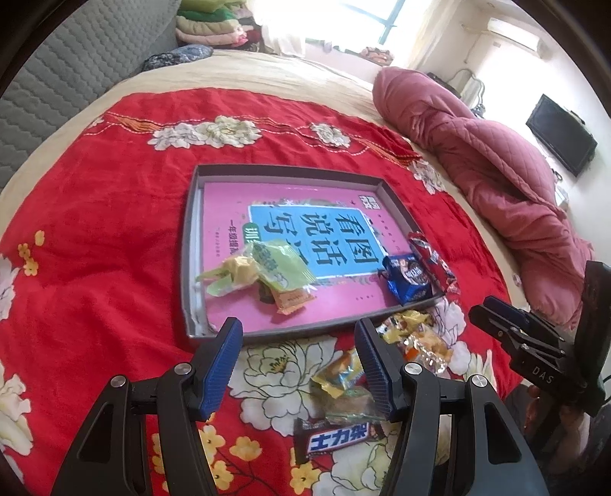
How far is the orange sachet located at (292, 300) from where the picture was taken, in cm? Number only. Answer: 20.7
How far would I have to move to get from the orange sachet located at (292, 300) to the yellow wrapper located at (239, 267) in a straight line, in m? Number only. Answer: 0.055
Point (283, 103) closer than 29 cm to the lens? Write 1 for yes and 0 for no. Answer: 0
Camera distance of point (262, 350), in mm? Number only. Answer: 184
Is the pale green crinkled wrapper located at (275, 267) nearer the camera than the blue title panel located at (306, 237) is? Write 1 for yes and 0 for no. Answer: 1
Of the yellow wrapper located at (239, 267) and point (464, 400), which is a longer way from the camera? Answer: yellow wrapper located at (239, 267)
